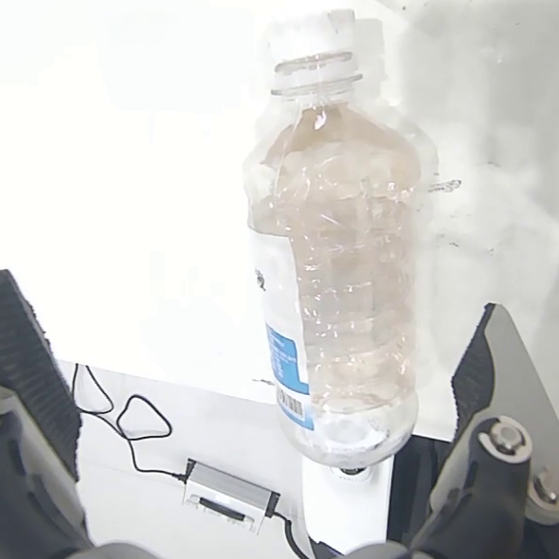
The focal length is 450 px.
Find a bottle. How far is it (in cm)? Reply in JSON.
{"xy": [332, 186], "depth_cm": 15.4}
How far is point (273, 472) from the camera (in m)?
1.29
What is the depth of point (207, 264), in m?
0.25
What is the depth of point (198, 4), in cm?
18.5
